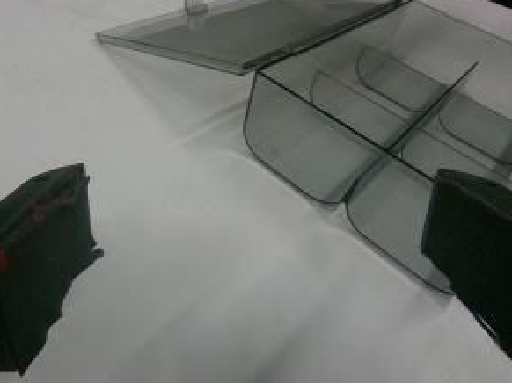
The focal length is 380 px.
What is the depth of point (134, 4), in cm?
29.4
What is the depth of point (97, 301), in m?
0.131
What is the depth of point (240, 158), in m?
0.192
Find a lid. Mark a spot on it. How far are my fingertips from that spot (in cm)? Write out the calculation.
Where the fingertips would meet: pixel (254, 197), depth ~ 11.4 cm
Lid: pixel (271, 18), depth ~ 31.0 cm
Ahead = object depth - fingertip depth = 31.0 - 11.4 = 19.6 cm
Right of the fingertips ~ 3.1 cm
Down from the fingertips ~ -13.3 cm
Straight-line distance = sqrt(ahead**2 + right**2 + down**2) = sqrt(19.6**2 + 3.1**2 + (-13.3)**2) = 23.9 cm
